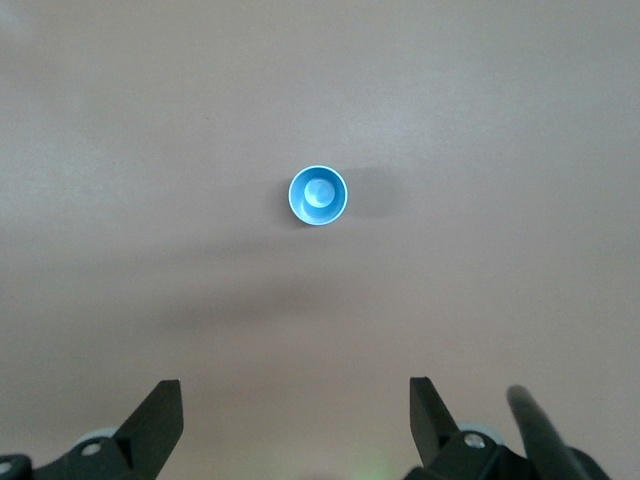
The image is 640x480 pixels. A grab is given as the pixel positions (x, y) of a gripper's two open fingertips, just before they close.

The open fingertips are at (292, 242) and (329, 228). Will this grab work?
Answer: No

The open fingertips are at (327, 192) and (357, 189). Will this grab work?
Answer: Yes

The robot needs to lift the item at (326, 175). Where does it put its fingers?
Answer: [[328, 196], [347, 173]]

